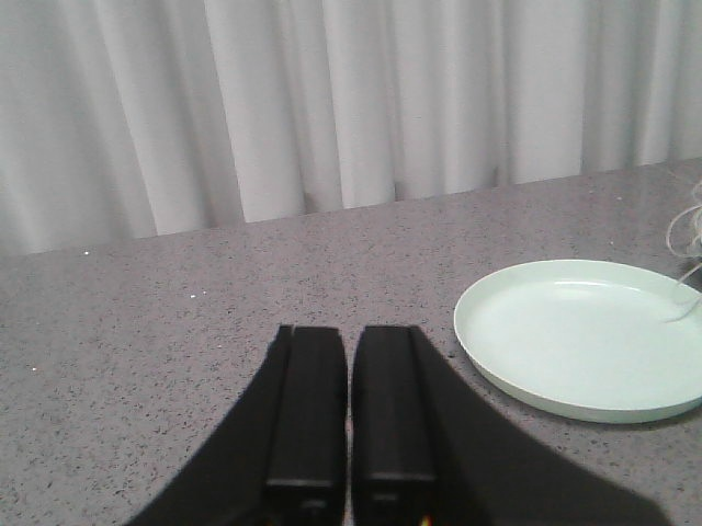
What's nearer the camera in this picture, the point at x=316, y=253 or the point at x=663, y=164? the point at x=316, y=253
the point at x=99, y=248 further than 0.3m from cam yep
How far is the point at x=147, y=450 from where the picture was taken? Roughly is fine. ~0.35m
Of the point at x=530, y=18 and the point at x=177, y=353, which is a longer way from the camera? the point at x=530, y=18
Say the depth of the point at x=475, y=374. Roughly is fine. ~0.38m
